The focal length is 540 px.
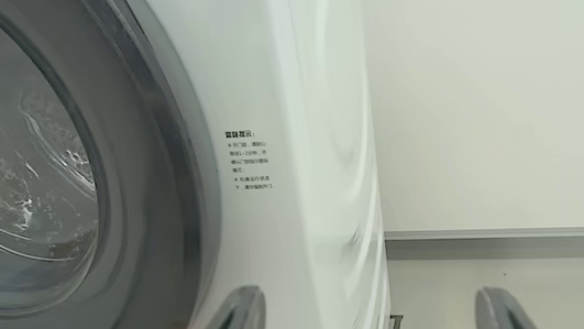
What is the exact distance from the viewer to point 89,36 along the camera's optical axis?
370mm

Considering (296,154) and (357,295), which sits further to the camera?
(357,295)

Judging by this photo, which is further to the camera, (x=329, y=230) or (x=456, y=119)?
(x=456, y=119)

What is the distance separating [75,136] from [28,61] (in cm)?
5.9

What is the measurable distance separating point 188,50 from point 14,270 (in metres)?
0.29

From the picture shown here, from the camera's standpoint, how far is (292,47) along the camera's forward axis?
1.333ft

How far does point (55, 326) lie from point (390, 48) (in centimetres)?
65.9

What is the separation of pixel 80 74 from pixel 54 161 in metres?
0.12

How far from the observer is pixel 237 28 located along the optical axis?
38.9cm

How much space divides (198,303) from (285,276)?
0.239 ft

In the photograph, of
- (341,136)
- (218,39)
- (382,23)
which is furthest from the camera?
(382,23)

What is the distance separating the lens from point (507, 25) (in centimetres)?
85.6

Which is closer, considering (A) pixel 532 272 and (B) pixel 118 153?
(B) pixel 118 153

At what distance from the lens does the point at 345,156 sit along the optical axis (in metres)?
0.59

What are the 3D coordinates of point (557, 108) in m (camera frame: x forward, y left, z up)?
(0.866, -0.422, 0.092)

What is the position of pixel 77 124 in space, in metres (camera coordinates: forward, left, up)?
(0.404, 0.149, 0.025)

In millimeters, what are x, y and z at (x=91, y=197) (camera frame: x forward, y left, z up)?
(467, 166, -29)

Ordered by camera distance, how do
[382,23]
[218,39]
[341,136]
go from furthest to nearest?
1. [382,23]
2. [341,136]
3. [218,39]

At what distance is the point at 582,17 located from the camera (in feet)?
2.69

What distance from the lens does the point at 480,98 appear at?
2.942 feet

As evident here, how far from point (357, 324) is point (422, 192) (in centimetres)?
43.2

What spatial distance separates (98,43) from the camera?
36.9 cm

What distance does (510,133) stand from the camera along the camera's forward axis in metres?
0.90
